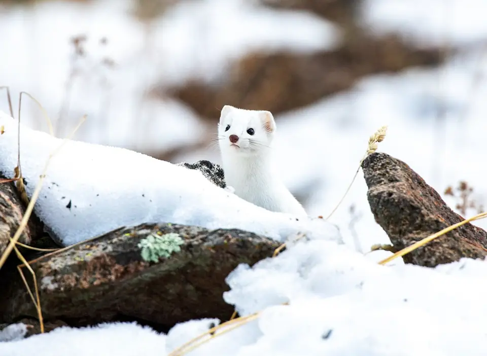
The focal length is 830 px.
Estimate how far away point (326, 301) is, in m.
0.451
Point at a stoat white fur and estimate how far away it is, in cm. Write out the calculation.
Location: (253, 159)
Edge pixels: (228, 105), (279, 211)
Size in the image = sqrt((279 - 228)**2 + (211 - 105)**2) = 118 px
Real size ~ 9.2 cm
Distance = focal length * real size / size in the image = 830 * 9.2 / 118 = 64.7 cm
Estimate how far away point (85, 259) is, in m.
0.482
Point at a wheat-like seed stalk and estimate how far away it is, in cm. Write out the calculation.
Location: (369, 151)
Edge pixels: (327, 219), (384, 126)
Size in the image = sqrt((384 - 327)**2 + (219 - 126)**2) = 109 px
Real size ~ 7.2 cm
Distance = focal length * real size / size in the image = 830 * 7.2 / 109 = 54.8 cm
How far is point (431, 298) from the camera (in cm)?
45.4
